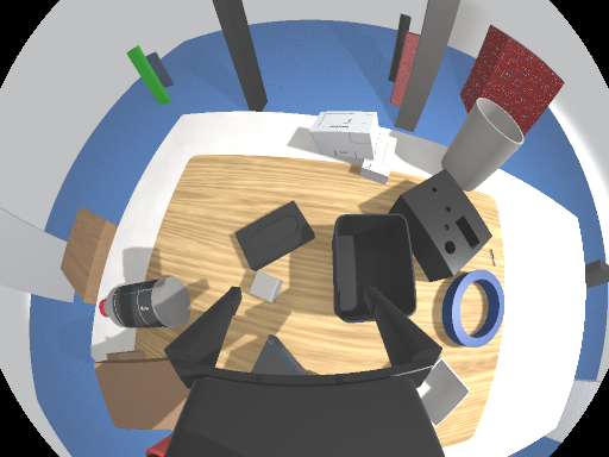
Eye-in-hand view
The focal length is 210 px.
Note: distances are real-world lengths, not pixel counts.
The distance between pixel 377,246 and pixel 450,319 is 13.1cm.
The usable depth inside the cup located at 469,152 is 12.3cm.
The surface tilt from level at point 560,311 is 0 degrees.
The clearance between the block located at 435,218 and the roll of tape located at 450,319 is 2.0cm.
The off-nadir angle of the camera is 21 degrees.
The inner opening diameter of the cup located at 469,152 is 7.8cm.
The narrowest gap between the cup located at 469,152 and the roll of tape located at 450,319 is 13.0cm.
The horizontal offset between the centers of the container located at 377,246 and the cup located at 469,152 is 24.9cm.
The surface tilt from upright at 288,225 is 90 degrees.
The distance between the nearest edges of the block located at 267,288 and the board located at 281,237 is 0.7cm.
